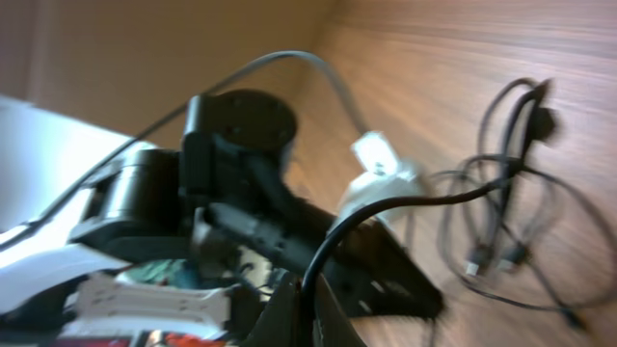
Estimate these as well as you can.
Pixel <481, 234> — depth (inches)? 13.2 in
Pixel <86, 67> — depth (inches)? 29.7 in
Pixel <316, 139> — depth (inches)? 27.8 in
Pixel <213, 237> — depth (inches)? 9.0 in
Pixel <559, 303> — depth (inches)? 10.4 in
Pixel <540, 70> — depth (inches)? 12.8 in
